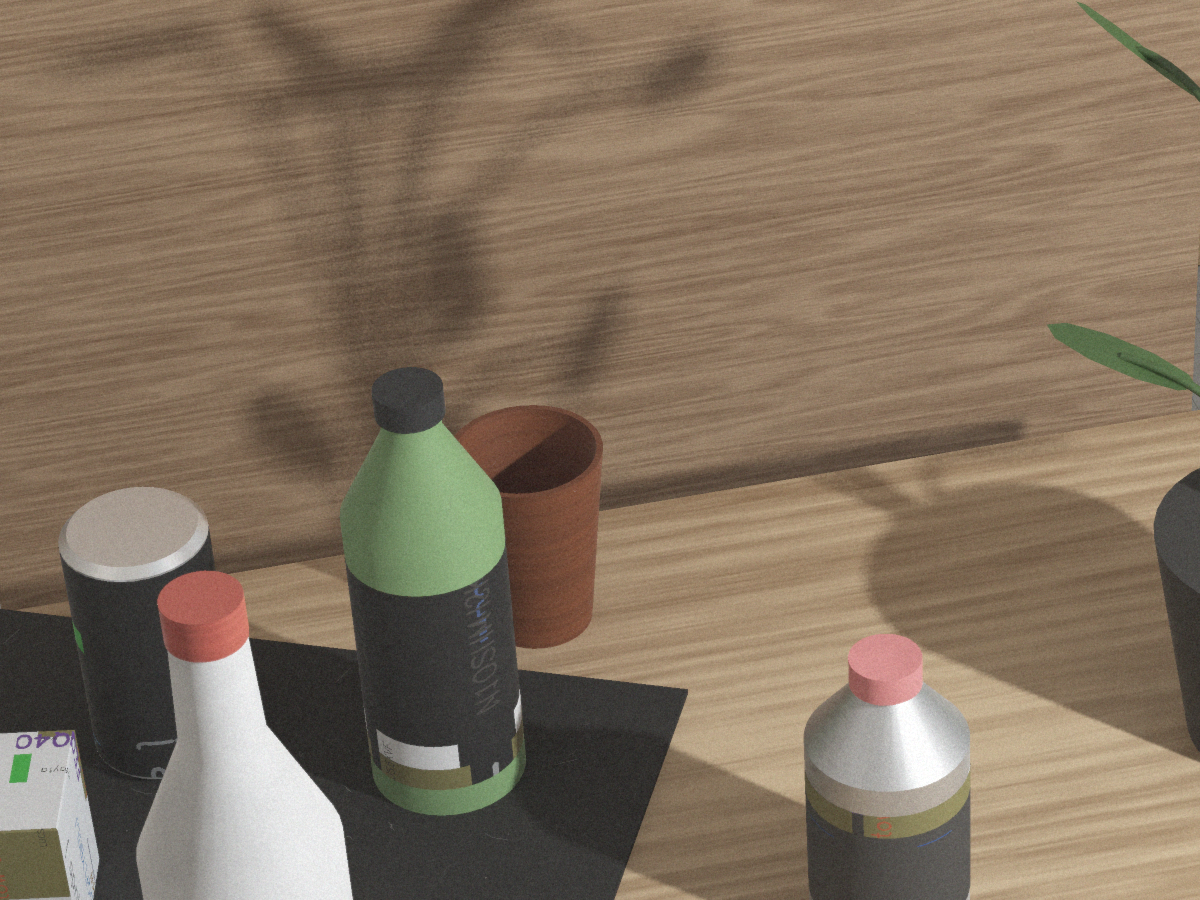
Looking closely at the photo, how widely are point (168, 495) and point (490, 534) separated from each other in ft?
0.529

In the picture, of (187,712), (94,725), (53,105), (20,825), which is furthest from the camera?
(53,105)

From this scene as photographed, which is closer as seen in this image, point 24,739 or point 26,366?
point 24,739

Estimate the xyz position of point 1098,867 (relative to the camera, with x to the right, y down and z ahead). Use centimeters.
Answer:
(21.4, 17.9, 156.3)

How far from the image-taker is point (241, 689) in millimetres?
1275

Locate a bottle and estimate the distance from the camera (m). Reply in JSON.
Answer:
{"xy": [431, 609], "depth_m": 1.542}

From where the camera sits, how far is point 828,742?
1.480 meters

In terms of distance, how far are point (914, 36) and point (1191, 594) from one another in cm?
60.0

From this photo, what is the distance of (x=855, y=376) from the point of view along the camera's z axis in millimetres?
2190

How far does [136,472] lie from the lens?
6.975 ft

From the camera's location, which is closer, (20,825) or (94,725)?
(20,825)

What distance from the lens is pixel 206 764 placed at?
1.288 meters

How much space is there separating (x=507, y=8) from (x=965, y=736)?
0.656 m

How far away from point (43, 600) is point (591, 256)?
389 millimetres

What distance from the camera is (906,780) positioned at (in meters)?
1.467

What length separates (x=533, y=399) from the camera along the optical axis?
84.74 inches

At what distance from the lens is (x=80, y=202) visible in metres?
2.015

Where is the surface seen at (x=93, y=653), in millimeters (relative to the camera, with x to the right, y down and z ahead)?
(-223, 90, 1603)
